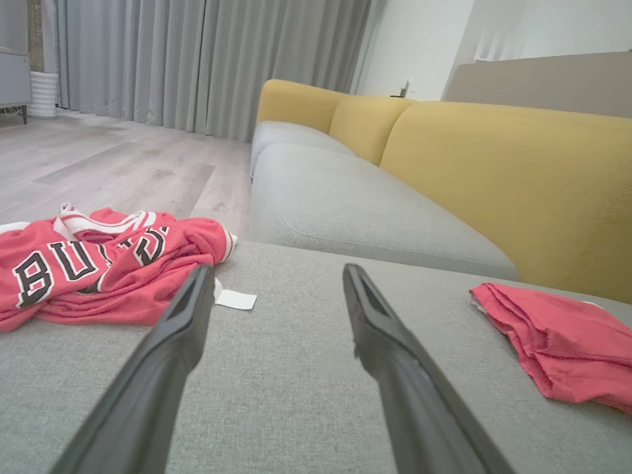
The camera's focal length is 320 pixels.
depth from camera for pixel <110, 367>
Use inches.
7.7
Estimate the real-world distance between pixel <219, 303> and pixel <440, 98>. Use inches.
76.8
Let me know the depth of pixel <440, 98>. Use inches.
73.8
